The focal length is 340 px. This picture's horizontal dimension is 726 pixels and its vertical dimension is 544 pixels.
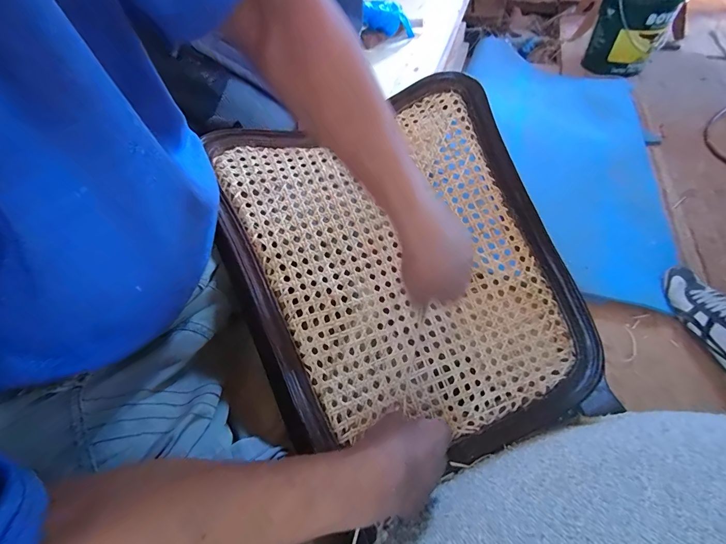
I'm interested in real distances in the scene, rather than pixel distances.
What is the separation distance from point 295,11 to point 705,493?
42.7cm

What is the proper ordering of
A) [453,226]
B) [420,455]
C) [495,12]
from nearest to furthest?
[420,455] → [453,226] → [495,12]

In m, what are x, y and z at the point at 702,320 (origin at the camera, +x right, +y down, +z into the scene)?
(0.728, 0.105, 0.721)

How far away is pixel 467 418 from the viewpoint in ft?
1.296

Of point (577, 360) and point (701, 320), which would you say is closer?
point (577, 360)

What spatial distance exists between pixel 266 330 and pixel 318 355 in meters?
0.063

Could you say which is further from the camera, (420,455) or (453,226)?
(453,226)

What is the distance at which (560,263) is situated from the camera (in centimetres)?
41.4

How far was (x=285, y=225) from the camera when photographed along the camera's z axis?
41.3cm

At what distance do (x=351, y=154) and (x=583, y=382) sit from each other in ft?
1.213

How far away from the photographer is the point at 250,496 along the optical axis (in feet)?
0.739

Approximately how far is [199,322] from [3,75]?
243 mm

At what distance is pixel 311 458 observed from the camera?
0.249 meters

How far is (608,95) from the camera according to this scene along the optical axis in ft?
4.442

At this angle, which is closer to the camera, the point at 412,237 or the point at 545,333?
the point at 412,237

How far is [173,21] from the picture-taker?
0.721 ft

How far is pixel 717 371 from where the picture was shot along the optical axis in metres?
0.689

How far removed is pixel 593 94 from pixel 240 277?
5.392 ft

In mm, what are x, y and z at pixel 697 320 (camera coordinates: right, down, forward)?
(723, 105, 728)

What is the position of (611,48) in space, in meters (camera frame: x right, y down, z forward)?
(1.038, -0.934, 1.408)

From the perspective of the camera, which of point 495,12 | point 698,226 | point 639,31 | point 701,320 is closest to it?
point 701,320

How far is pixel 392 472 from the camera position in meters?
0.256

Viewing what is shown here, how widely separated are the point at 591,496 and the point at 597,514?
18mm
